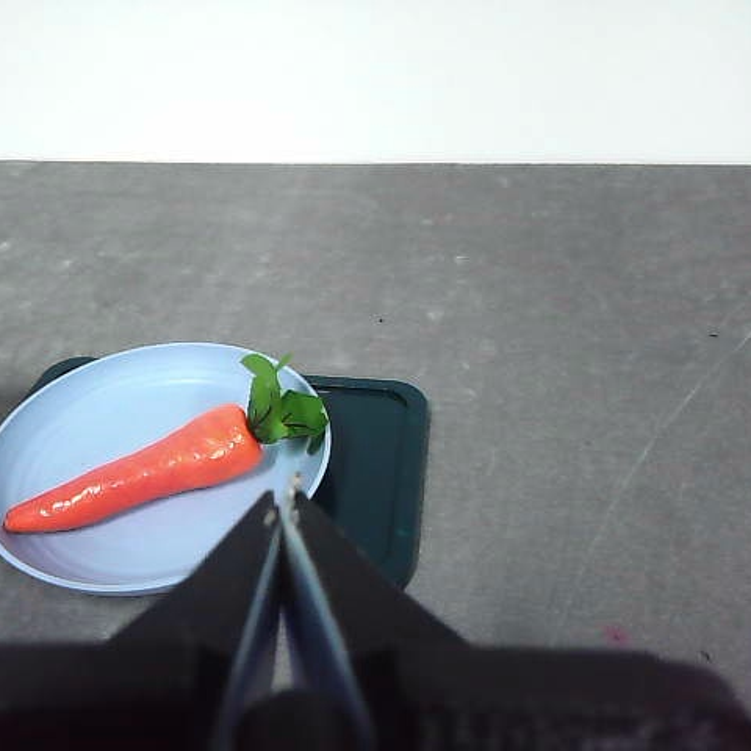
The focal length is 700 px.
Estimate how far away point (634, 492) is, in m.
0.388
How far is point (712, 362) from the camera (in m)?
0.465
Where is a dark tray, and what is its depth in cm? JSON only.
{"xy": [371, 485], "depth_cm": 40.0}
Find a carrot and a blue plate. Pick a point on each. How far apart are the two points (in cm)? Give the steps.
Carrot: pixel (218, 446), depth ≈ 38.5 cm
Blue plate: pixel (114, 406), depth ≈ 45.6 cm
Difference in the image plane ≈ 7.6 cm
Depth difference = 45.6 - 38.5 = 7.1 cm
Distance = sqrt(difference in the image plane^2 + depth difference^2) = sqrt(7.6^2 + 7.1^2) = 10.4 cm
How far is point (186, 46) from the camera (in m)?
0.713
